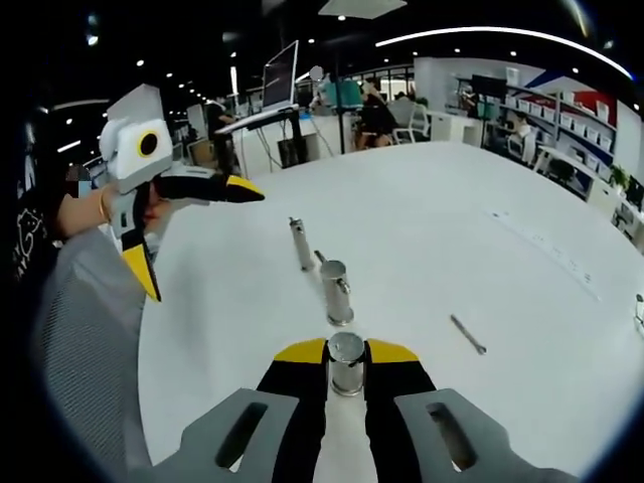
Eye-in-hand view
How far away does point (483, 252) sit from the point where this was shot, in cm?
about 23.7 centimeters
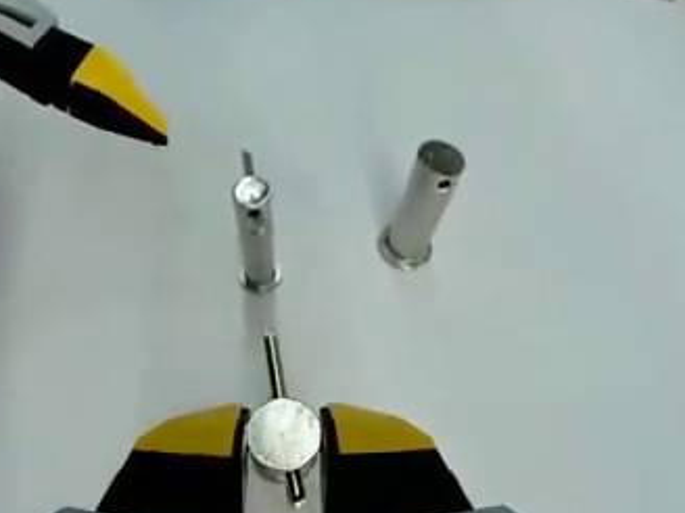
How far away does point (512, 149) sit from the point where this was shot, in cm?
about 26.4 centimeters
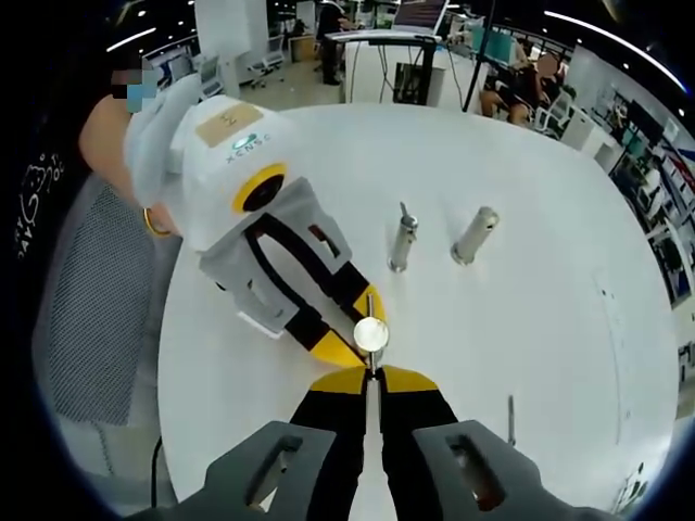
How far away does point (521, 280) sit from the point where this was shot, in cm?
about 20.7 centimeters
